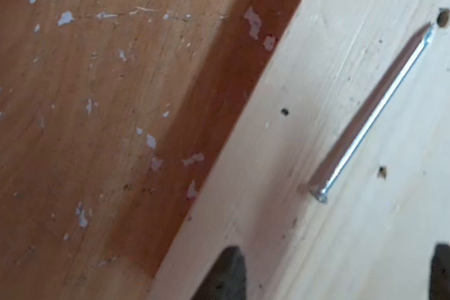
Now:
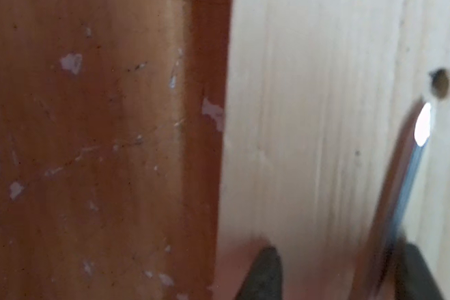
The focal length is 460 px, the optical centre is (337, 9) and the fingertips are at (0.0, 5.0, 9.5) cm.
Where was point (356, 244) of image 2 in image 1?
[356, 103]
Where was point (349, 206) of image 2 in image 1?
[361, 75]
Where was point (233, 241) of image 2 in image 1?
[275, 73]
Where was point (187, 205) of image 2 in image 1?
[199, 83]
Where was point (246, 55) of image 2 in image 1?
out of view
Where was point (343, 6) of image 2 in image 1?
out of view
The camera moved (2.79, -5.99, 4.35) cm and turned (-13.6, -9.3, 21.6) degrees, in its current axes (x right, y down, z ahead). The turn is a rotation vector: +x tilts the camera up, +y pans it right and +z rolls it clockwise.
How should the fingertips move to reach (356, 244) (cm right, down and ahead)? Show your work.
Same point in image 1: (356, 103)
Lens distortion: small
Without the rotation = (356, 103) rotated by (13.6, 9.3, -21.6) degrees = (443, -32)
Disparity in y = -32 - 244 = -276 px
Pixels from centre = -32 - 9 = -41 px
Depth = (focal length * move down - pixels from centre * move ahead) / disparity = (460 * (-5.99) - (-41) * 4.35) / (-276) = (-2755.4 - (-178.35)) / (-276) = -2577.05 / (-276) = 9.3 cm
Right of the camera: about 0.4 cm
Down from the camera: about 4.5 cm
Offset = (right, down, depth) - fingertips = (0.4, 4.5, 9.3) - (0.0, 5.0, 9.5) = (0.4, -0.5, -0.2) cm
Between the fingers? yes
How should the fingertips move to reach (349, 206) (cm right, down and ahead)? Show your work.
Same point in image 1: (361, 75)
Lens distortion: small
Without the rotation = (361, 75) rotated by (13.6, 9.3, -21.6) degrees = (438, -60)
Disparity in y = -60 - 206 = -266 px
Pixels from centre = -60 - 9 = -69 px
Depth = (focal length * move down - pixels from centre * move ahead) / disparity = (460 * (-5.99) - (-69) * 4.35) / (-266) = (-2755.4 - (-300.15)) / (-266) = -2455.25 / (-266) = 9.2 cm
Right of the camera: about 0.2 cm
Down from the camera: about 3.7 cm
Offset = (right, down, depth) - fingertips = (0.2, 3.7, 9.2) - (0.0, 5.0, 9.5) = (0.2, -1.3, -0.3) cm
Between the fingers? maybe
